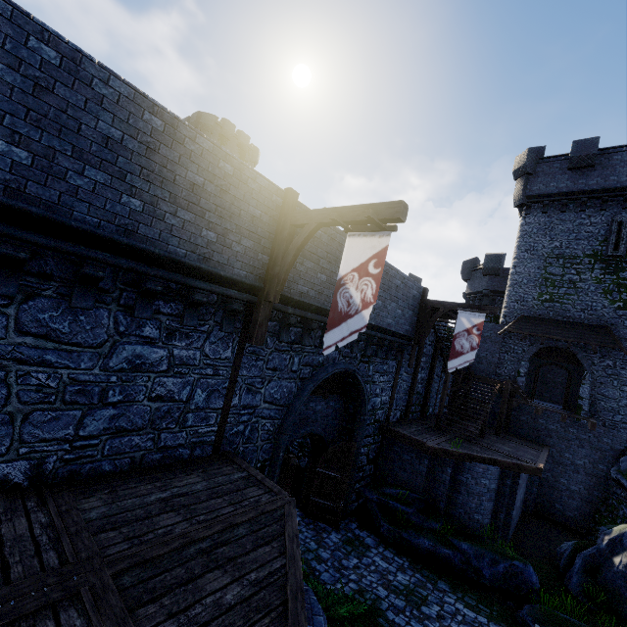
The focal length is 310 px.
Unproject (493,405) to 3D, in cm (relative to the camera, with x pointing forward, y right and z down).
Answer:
(2144, 1229, 626)

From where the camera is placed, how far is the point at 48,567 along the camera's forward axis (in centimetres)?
398

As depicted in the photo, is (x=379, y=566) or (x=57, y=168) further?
(x=379, y=566)

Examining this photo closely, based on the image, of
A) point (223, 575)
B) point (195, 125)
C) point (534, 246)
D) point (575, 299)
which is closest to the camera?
point (223, 575)

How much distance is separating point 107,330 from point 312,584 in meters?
7.03

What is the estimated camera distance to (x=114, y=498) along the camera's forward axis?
5.55 m

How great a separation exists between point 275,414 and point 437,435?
9759 millimetres

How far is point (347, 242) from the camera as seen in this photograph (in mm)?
7051

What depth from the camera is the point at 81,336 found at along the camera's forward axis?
18.2 feet

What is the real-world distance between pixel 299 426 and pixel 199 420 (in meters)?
5.29

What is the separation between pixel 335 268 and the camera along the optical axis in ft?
32.9

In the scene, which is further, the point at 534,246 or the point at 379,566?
the point at 534,246

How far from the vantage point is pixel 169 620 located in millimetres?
3693

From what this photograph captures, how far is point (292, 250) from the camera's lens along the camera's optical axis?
741cm

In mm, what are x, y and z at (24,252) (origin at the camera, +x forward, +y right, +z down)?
(4594, -4228, -897)

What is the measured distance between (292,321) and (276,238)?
2467 mm

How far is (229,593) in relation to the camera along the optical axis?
423 centimetres

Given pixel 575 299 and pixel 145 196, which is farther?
pixel 575 299

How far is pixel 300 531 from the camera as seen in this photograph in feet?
39.8

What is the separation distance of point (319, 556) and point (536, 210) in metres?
24.7

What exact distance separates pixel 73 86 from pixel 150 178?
1489 mm

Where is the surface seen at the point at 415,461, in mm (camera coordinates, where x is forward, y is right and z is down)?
(14297, 4669, 6769)

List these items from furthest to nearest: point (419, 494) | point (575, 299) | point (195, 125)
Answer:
point (195, 125), point (575, 299), point (419, 494)
